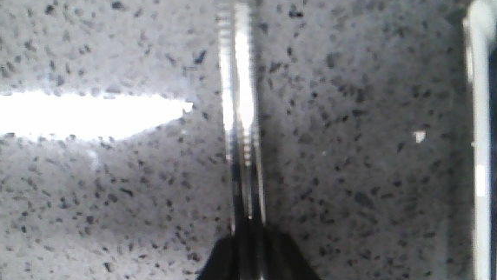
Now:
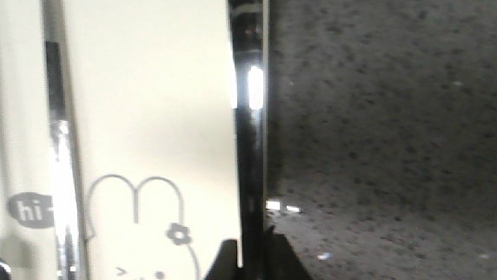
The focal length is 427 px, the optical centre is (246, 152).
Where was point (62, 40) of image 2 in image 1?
out of view
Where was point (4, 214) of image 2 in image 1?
out of view
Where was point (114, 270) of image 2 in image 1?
out of view
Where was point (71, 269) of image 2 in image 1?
out of view
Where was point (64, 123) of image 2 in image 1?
out of view
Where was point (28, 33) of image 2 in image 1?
out of view
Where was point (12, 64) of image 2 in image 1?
out of view
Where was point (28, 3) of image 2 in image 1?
out of view
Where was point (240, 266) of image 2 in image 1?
on the gripper
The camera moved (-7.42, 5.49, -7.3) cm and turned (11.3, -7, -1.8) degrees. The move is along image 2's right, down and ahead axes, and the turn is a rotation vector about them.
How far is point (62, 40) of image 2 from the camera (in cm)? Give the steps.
In image 1: out of view, so can't triangulate
Depth by eye ~ 19.9 cm
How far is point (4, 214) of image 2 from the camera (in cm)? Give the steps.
In image 1: out of view, so can't triangulate
Depth by eye ~ 21.8 cm
